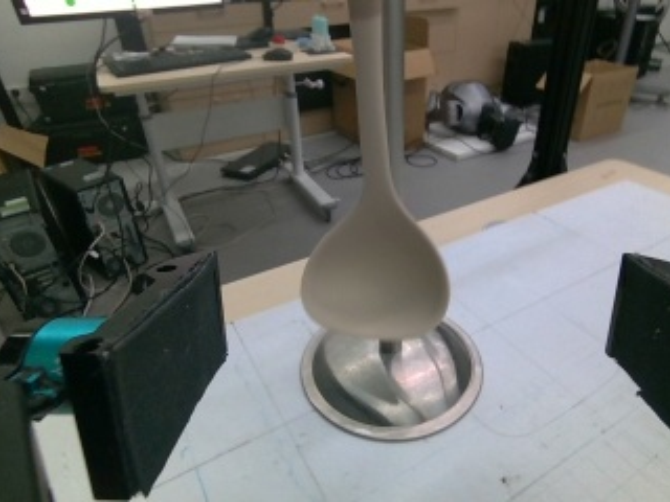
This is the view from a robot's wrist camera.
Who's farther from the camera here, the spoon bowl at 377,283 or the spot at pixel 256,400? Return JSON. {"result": "spot at pixel 256,400"}
